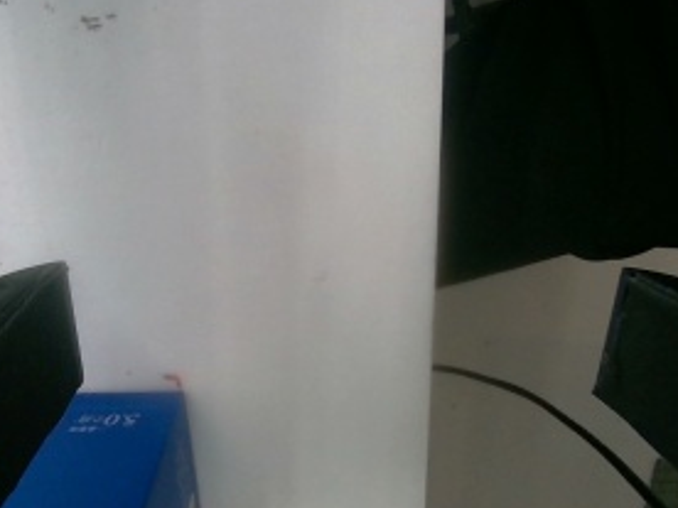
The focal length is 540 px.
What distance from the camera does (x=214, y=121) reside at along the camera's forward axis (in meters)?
0.256

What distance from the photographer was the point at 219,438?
30.8 cm

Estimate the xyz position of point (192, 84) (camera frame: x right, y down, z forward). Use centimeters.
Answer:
(-7.0, -8.1, 25.0)

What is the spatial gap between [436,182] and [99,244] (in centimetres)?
17.6

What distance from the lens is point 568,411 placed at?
1.109m

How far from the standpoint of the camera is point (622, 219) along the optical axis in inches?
15.93

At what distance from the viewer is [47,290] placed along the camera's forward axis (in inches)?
3.15

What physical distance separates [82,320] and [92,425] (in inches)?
2.25

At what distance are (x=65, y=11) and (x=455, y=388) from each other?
970mm

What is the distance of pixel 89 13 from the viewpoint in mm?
236

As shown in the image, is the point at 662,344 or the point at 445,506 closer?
the point at 662,344

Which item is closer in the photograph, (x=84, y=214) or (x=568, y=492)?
(x=84, y=214)

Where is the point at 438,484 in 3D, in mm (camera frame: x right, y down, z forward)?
(204, 483, 1127)

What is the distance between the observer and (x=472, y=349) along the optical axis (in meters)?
1.037

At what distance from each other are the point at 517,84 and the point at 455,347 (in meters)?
0.716

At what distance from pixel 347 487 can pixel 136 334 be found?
0.519ft

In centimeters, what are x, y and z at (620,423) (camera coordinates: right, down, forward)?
(56.7, 34.5, 113.3)

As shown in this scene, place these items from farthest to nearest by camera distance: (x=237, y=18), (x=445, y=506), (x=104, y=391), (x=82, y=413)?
(x=445, y=506) → (x=104, y=391) → (x=82, y=413) → (x=237, y=18)

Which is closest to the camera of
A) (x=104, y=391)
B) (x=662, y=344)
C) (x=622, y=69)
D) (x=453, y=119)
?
(x=662, y=344)

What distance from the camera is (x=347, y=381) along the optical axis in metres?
0.304

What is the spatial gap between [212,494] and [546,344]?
0.873m

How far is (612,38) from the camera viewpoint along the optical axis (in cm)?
36.2

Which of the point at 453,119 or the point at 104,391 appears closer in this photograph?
the point at 104,391
